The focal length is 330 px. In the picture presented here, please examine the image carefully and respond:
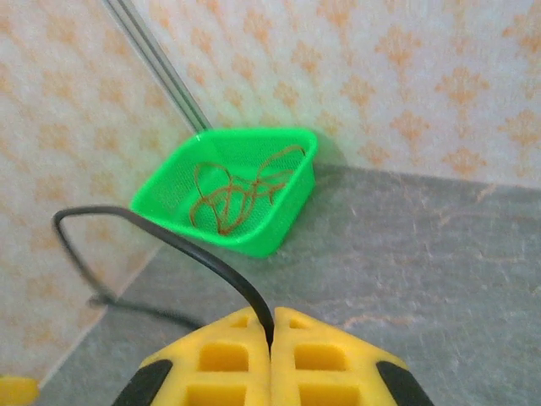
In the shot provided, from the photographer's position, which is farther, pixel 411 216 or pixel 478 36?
pixel 411 216

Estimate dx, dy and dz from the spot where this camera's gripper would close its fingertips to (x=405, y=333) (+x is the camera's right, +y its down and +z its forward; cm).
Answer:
(15.7, 12.5, 30.1)

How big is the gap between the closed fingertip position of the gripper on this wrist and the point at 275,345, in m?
0.025

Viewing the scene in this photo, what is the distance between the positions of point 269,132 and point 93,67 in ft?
1.178

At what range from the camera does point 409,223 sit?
1.628 ft

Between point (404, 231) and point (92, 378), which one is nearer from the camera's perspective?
point (404, 231)

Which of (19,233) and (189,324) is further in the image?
(19,233)

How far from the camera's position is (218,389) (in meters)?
0.058

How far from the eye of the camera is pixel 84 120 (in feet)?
2.075

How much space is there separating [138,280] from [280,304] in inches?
13.13

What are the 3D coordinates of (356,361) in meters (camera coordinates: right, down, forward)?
(0.016, 0.031, 0.064)

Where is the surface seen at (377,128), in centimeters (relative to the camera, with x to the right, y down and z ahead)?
(16.7, -11.5, 53.3)

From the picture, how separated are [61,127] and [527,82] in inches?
28.24

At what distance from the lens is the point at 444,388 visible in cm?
34.3

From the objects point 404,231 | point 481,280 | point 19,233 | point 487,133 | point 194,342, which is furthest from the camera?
point 19,233

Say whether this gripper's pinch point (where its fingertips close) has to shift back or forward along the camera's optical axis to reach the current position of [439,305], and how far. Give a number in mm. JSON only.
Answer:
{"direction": "forward", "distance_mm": 307}

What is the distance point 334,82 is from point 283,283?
32.4 centimetres

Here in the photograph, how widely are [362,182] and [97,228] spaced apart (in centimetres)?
54.2

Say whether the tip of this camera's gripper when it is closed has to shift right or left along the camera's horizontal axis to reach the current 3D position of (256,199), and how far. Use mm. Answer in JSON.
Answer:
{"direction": "left", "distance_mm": 36}

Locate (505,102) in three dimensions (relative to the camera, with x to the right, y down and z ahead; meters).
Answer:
(0.279, -0.117, 0.394)

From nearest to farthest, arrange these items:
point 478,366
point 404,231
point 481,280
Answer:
1. point 478,366
2. point 481,280
3. point 404,231

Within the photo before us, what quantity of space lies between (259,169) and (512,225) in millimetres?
455

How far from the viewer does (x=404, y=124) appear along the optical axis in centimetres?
49.9

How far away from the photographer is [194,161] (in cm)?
78.2

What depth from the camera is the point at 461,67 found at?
0.392 metres

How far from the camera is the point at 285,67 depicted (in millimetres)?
546

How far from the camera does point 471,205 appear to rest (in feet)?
1.553
